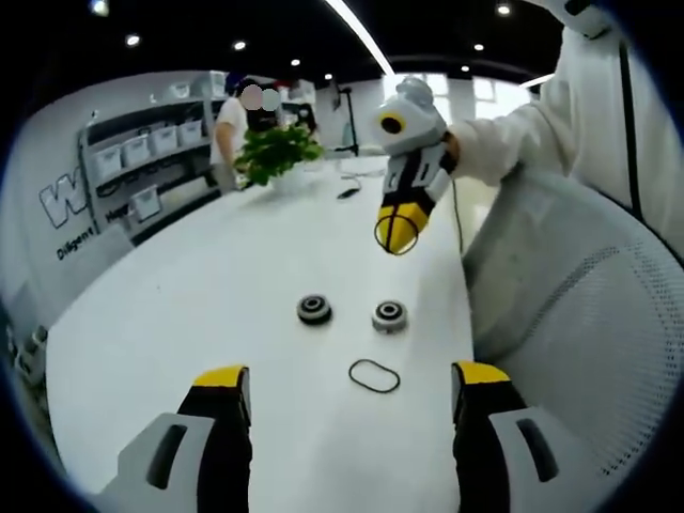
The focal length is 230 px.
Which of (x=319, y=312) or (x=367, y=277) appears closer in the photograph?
(x=319, y=312)

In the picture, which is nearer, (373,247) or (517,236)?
(517,236)

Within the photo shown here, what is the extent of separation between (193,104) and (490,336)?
2913 millimetres

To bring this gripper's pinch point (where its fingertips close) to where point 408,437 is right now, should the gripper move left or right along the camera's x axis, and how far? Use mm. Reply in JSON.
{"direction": "right", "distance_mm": 48}

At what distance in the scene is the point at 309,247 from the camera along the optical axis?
1.481 feet

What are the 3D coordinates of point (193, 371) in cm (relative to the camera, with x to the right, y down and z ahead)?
(-19.1, 13.5, 21.0)

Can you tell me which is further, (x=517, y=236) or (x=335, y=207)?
(x=335, y=207)

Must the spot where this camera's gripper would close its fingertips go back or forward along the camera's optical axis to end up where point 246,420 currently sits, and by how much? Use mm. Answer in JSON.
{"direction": "back", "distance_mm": 43}

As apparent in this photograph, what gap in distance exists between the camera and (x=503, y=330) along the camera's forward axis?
0.222 metres

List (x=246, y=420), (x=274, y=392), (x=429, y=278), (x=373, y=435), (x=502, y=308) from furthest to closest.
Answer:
(x=429, y=278), (x=502, y=308), (x=274, y=392), (x=373, y=435), (x=246, y=420)

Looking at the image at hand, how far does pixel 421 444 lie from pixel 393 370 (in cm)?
8.4

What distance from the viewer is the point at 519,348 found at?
18.0 cm

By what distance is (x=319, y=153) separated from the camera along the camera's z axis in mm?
815

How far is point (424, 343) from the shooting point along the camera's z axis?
229mm

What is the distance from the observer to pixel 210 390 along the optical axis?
0.072 metres

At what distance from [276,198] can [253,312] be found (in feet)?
2.212

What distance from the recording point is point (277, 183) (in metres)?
0.846

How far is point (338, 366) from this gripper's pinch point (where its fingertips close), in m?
0.115

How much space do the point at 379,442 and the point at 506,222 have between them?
0.329 m

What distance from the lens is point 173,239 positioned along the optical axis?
647mm

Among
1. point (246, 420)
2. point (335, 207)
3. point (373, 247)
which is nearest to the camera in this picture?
point (246, 420)

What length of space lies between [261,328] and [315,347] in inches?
3.27

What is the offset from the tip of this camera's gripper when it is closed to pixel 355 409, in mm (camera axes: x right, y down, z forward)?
(3, 75, 59)

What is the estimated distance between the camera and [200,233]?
2.117 ft

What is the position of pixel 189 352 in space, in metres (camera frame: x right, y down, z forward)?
(-0.214, 0.121, 0.235)

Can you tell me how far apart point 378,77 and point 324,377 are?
5.417 metres

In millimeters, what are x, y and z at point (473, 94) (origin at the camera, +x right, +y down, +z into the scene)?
(2691, -3590, 3291)
